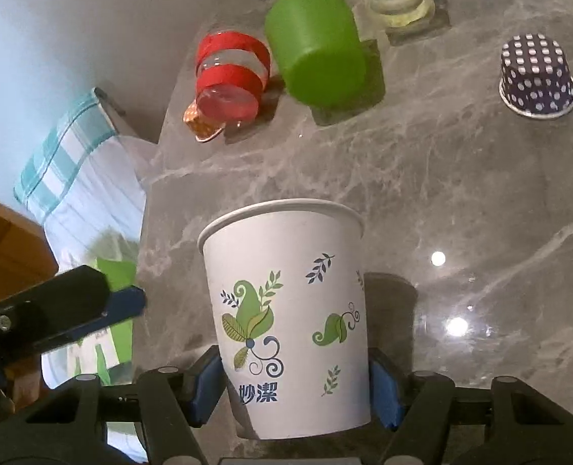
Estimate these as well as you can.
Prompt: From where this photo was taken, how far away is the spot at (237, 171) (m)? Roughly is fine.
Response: about 0.29 m

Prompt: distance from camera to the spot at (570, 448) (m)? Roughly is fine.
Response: about 0.05 m

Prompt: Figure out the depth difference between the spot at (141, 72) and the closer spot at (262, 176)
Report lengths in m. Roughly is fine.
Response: about 0.45 m

